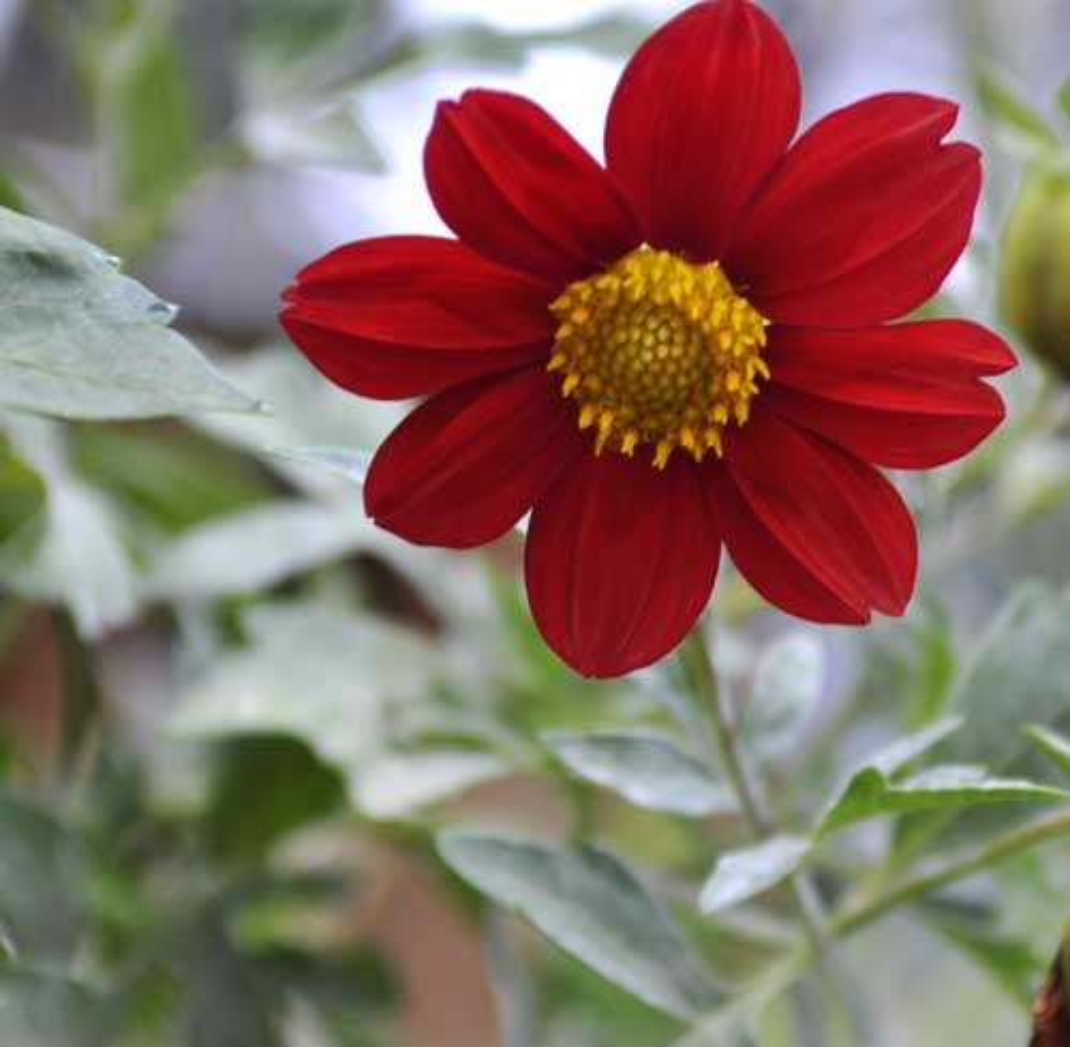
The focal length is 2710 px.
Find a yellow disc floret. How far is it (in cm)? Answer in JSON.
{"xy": [658, 354], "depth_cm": 26.8}
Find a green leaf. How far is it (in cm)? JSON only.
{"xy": [589, 915], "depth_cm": 29.4}
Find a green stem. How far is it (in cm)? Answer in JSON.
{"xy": [750, 780], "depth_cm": 29.7}
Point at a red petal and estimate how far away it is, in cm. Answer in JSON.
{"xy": [414, 315], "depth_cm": 25.1}
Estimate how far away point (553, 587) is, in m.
0.26
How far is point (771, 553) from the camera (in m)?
0.26
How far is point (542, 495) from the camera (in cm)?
26.3
